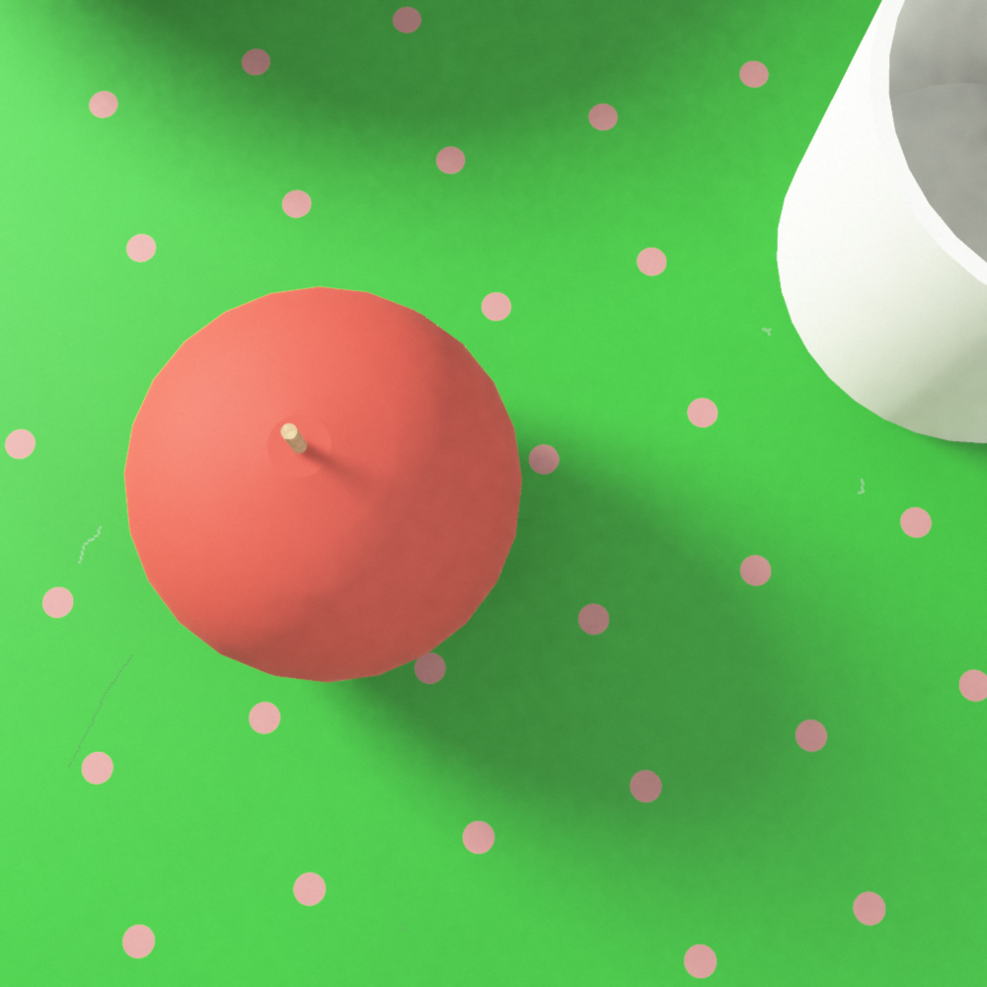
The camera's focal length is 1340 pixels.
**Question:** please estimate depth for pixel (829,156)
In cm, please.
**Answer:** About 24.3 cm.

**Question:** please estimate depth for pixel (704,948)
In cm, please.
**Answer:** About 26.3 cm.

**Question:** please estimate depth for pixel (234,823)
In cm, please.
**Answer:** About 26.9 cm.

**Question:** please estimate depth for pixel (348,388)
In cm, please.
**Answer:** About 21.8 cm.

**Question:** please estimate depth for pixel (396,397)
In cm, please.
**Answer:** About 22.0 cm.

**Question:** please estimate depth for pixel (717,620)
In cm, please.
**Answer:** About 27.5 cm.

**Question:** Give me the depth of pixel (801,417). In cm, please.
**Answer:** About 28.3 cm.

